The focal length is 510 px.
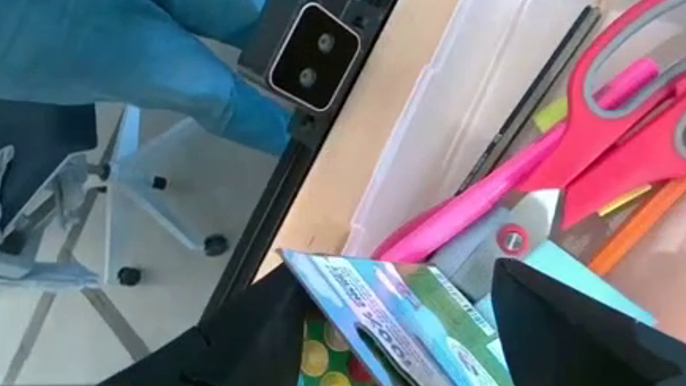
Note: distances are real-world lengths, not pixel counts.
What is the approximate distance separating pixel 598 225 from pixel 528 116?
0.174 ft

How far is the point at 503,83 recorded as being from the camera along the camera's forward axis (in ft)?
0.73

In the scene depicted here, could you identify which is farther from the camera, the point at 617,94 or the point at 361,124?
the point at 361,124

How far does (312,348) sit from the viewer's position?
0.10 metres

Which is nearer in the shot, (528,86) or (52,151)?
(528,86)

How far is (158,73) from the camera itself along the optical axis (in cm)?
73.0

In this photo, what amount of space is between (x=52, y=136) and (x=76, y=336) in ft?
3.00

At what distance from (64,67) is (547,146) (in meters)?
0.65

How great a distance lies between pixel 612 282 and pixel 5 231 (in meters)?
1.24

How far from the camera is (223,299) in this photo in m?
0.29

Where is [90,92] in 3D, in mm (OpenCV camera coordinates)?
(-342, -136, 702)

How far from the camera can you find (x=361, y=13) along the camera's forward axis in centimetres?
26.2

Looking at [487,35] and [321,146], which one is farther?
[321,146]

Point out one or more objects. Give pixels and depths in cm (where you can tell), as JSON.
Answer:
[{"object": "pink pen", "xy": [476, 215], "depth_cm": 19.3}, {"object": "green-and-yellow marker pack", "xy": [419, 358]}]

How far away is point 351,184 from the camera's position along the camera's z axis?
0.847ft

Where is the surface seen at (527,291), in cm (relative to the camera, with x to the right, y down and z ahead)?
(3.2, 1.7, 8.7)

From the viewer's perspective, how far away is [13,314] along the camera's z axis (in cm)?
197.7

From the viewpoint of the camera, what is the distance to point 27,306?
1930mm
